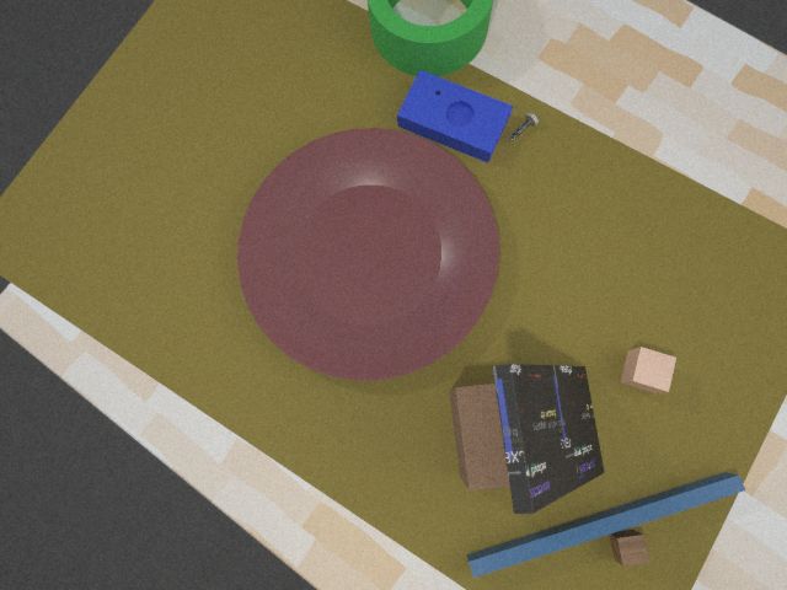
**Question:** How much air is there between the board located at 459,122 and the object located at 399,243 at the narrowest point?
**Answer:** 0.4 inches

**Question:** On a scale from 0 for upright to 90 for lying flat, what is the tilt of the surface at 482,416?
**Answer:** 90°

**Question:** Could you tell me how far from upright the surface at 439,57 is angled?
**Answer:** 0°

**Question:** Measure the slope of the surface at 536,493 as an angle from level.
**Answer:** 57°

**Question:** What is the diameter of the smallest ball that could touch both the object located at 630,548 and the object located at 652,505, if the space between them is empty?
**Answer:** 0.2 inches

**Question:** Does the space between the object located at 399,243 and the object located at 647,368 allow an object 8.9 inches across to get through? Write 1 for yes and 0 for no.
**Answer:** 0

